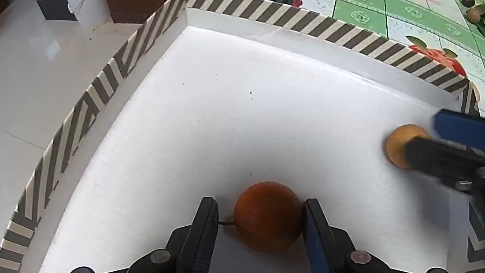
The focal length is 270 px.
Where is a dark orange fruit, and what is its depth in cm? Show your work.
Position in the image: (267, 211)
Edges: (268, 181), (268, 251)
Size in pixels = 251 - 181 = 70 px
Real size ~ 2.9 cm
Distance from the camera = focal length * real size / size in pixels = 270 * 2.9 / 70 = 11.2 cm
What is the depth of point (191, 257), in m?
0.078
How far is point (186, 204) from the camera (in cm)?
13.2
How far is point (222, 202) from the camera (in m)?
0.135
